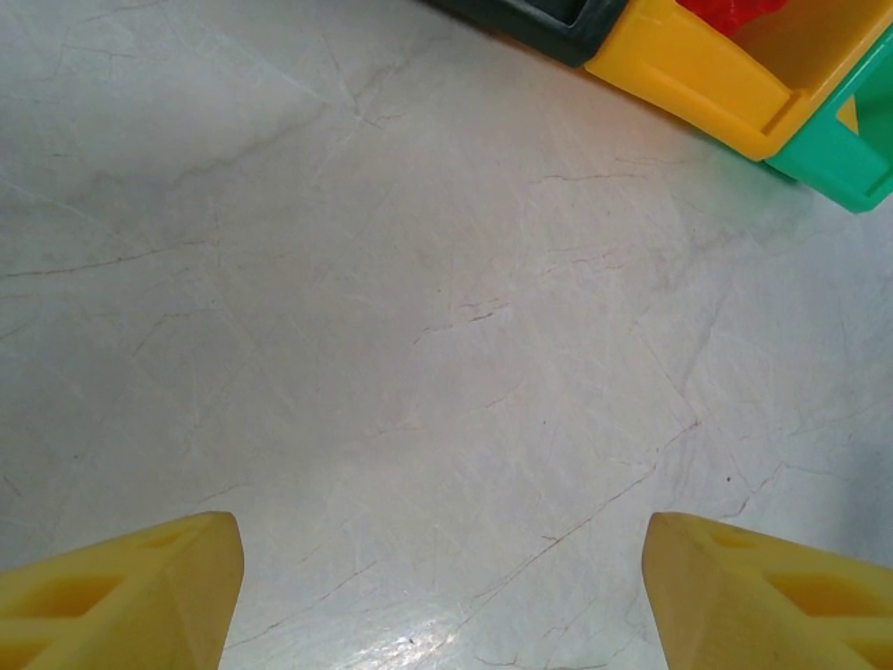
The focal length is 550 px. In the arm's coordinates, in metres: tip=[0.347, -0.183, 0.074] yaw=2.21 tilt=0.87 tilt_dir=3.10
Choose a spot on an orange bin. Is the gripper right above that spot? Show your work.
Orange bin: pixel (748, 87)
Going straight down, the gripper lands at: (310, 510)
Error right in the image ≈ 0.150 m
Error up in the image ≈ 0.149 m
Image right, in the arm's axes = (cos(yaw), sin(yaw)) = (cos(2.21), sin(2.21)) = (-0.597, 0.803)
Image up, in the arm's axes = (-sin(yaw), cos(yaw)) = (-0.803, -0.597)
Move = error right × image right + error up × image up = 0.150 × (-0.597, 0.803) + 0.149 × (-0.803, -0.597) = (-0.209, 0.031) m
New position = tip + move = (0.347, -0.183) + (-0.209, 0.031) = (0.138, -0.152) m
Distance to move = √((-0.209)² + 0.031²) = 0.211 m
Lined up (within 0.02 m)? 0.211 ≥ 0.02, so no
